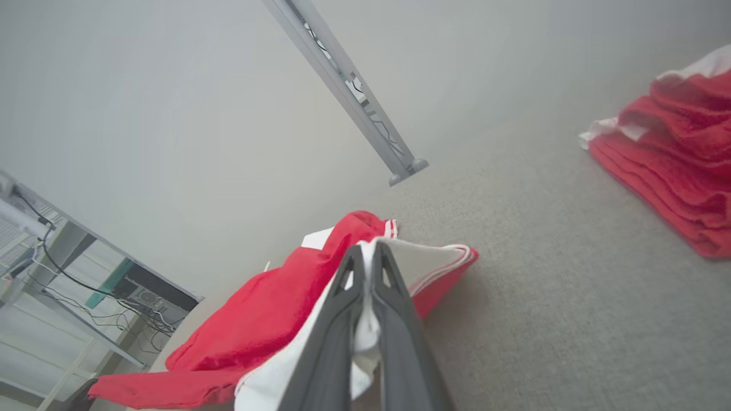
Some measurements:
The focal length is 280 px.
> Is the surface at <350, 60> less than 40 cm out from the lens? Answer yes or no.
no
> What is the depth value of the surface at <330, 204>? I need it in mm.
846 mm
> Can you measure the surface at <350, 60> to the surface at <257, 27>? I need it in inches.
8.0 in
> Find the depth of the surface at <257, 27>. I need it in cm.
57.8 cm
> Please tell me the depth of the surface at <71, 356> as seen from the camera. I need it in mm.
2062 mm
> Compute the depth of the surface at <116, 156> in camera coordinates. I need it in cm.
77.9 cm
